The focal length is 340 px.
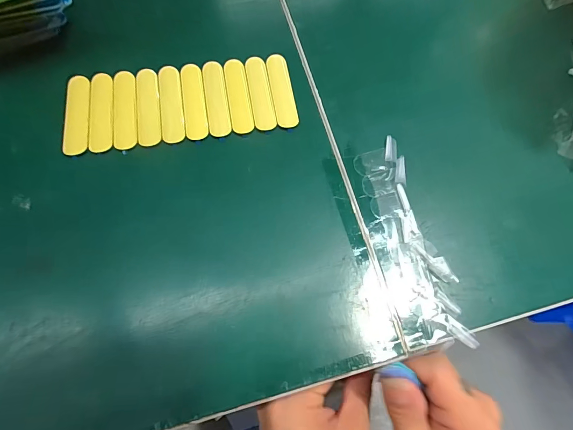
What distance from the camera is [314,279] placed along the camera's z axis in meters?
0.199

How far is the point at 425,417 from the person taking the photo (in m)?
0.194

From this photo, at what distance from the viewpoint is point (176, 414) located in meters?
0.172

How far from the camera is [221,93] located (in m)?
0.239

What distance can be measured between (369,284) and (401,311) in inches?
0.93

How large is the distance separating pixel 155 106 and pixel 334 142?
126 millimetres

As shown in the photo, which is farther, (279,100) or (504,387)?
(504,387)

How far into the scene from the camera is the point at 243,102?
23.8cm

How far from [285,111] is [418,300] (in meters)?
0.149

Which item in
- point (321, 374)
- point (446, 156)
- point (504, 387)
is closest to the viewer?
point (321, 374)

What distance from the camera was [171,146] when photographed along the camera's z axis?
0.223 meters

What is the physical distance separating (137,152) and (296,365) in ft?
0.541

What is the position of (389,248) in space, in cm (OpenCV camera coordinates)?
(6.3, 2.0, 20.6)

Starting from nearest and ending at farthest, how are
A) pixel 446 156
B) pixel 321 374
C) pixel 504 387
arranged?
1. pixel 321 374
2. pixel 446 156
3. pixel 504 387

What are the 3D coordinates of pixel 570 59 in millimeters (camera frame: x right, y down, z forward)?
(219, -119, 260)

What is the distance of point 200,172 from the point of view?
219 mm

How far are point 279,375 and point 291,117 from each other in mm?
162

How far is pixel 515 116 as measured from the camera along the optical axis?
241mm

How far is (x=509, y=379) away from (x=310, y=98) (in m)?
0.968

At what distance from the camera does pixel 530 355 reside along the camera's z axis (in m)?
0.869

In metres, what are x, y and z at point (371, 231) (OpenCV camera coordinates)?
(0.053, 0.010, 0.209)

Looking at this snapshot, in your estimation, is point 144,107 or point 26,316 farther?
point 144,107
